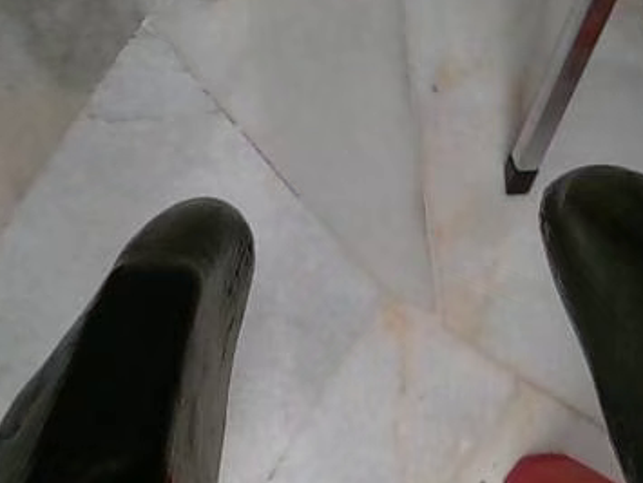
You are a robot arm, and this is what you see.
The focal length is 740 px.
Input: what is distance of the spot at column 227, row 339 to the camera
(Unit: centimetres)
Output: 8.7 cm.
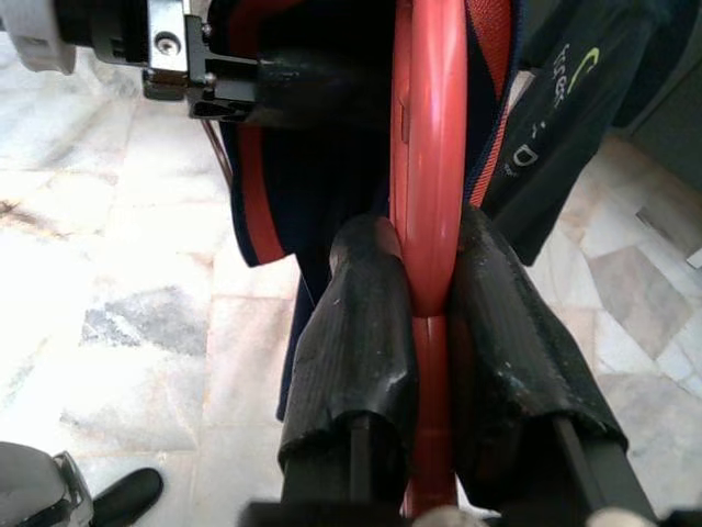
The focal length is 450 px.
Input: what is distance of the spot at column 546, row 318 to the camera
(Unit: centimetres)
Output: 6.1 cm.
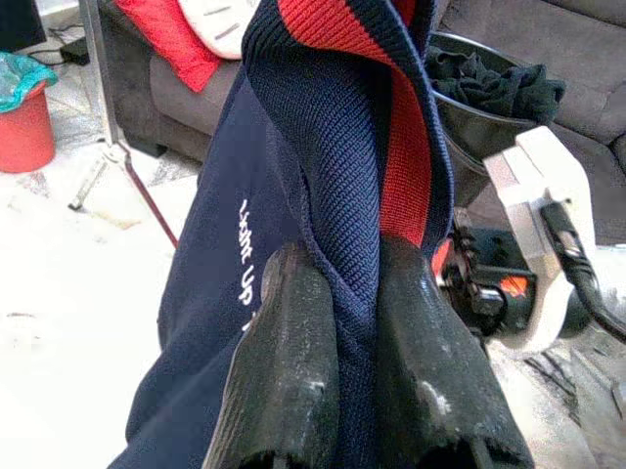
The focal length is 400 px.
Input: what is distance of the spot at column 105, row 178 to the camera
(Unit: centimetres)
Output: 121.0 cm.
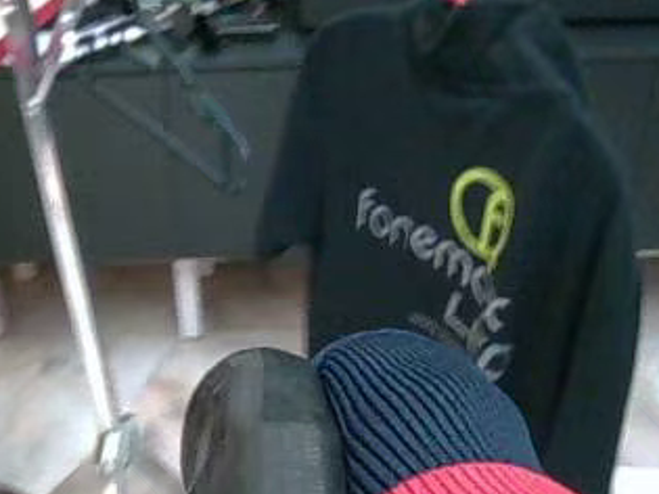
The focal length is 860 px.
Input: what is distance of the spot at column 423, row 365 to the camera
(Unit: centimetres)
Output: 8.6 cm.
